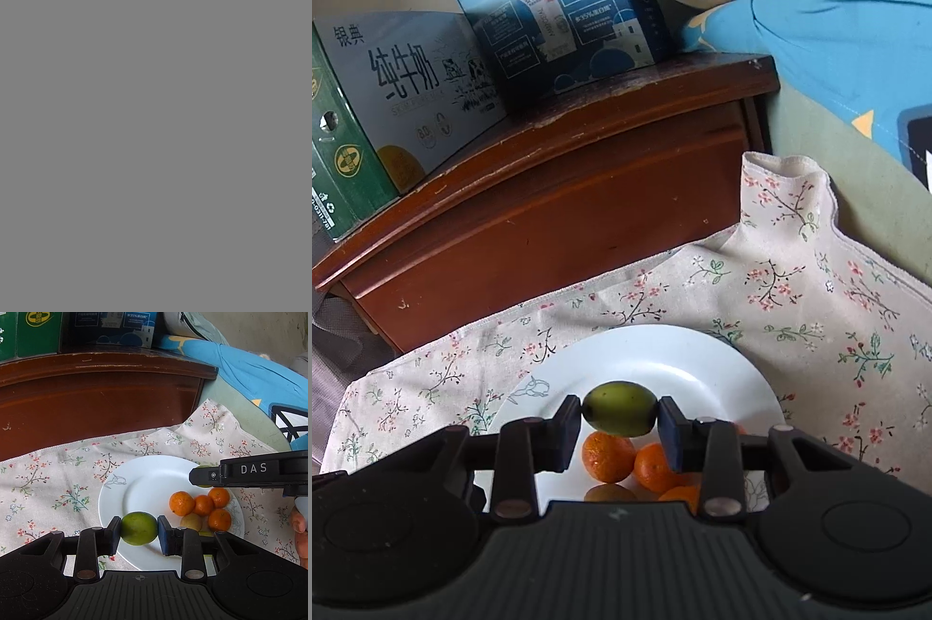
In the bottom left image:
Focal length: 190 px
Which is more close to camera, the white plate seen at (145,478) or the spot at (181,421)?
The white plate seen at (145,478).
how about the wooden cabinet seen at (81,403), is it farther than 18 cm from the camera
Yes.
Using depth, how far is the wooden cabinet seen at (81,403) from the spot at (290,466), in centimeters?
Approx. 27.7 cm.
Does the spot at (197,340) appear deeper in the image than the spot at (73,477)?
Yes.
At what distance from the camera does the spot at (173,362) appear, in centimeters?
Approx. 27.9 cm.
